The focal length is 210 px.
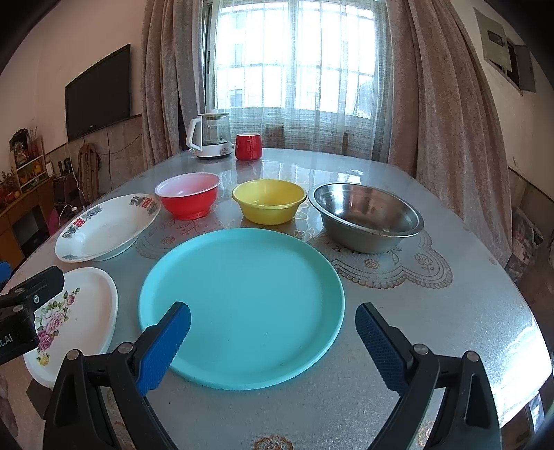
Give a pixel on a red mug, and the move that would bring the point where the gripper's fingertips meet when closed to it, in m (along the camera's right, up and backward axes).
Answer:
(248, 146), offset (-0.075, 0.335, -0.489)

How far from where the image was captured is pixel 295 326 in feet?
0.577

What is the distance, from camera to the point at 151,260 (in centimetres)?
24.3

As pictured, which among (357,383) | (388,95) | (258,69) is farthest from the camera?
(258,69)

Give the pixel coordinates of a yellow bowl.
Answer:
(269, 200)

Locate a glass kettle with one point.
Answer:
[211, 137]

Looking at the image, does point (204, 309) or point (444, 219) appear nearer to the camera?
point (204, 309)

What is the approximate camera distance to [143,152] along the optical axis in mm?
1153

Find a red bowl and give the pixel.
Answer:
(188, 195)

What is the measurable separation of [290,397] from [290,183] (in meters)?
0.321

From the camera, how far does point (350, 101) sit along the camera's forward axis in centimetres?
89.3

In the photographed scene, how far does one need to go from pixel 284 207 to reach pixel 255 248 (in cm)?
6.9

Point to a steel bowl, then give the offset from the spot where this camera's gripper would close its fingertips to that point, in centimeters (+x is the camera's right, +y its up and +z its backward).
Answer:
(365,216), offset (15.0, 7.8, -19.4)

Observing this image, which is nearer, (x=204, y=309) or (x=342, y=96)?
(x=204, y=309)

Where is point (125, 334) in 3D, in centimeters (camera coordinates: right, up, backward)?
(-14.0, -8.8, -15.3)

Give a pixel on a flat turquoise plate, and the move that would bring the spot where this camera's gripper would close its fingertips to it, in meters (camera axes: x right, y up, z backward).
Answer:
(242, 305), offset (-0.030, -0.024, -0.066)

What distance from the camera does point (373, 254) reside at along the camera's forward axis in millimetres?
267

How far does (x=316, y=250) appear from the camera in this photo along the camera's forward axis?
249 mm

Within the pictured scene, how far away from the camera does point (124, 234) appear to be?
27.8cm

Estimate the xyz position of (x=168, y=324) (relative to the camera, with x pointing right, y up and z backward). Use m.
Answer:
(-0.048, -0.038, -0.085)

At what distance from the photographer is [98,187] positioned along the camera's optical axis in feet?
4.462

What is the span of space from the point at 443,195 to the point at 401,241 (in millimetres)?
746

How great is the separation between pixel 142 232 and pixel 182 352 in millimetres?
226
